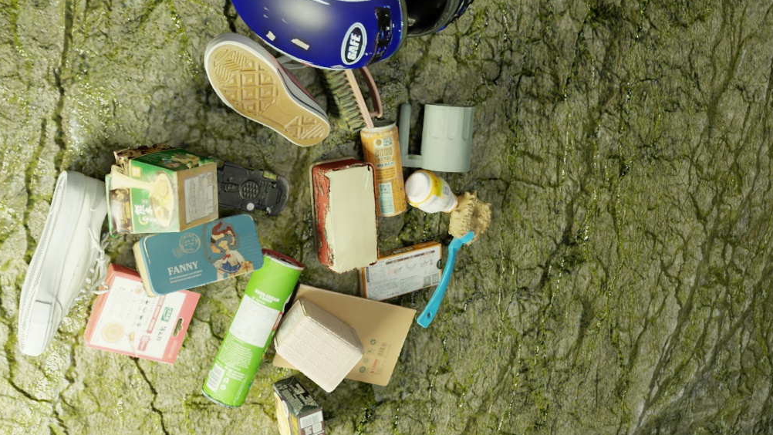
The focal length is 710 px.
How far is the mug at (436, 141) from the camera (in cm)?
113.9
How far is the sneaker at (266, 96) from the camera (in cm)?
98.0
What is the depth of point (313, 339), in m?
1.047
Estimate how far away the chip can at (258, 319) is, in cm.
107.0
